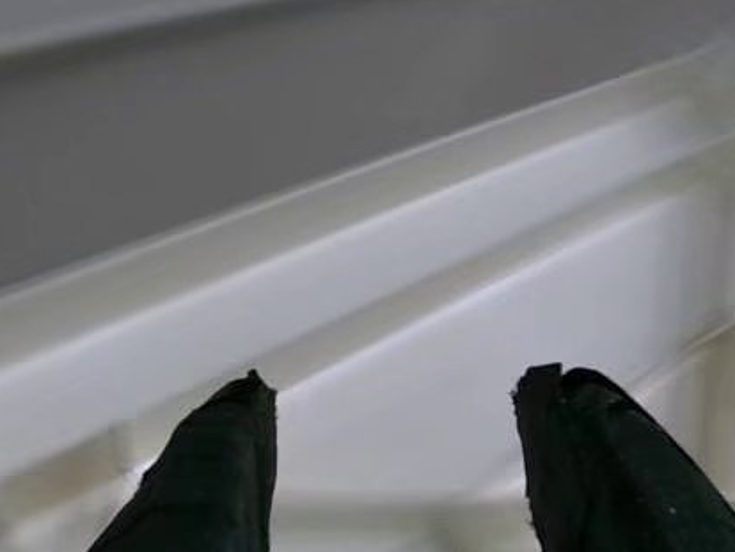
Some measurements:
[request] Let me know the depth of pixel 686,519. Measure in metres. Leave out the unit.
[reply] 0.067
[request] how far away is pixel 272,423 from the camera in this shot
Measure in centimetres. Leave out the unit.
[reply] 10.0
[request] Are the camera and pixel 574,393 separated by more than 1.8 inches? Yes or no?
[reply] yes
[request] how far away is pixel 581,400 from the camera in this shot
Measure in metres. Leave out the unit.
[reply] 0.086
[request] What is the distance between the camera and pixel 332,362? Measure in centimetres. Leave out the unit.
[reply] 19.6
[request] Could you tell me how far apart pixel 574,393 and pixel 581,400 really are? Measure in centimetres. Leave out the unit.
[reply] 0.3
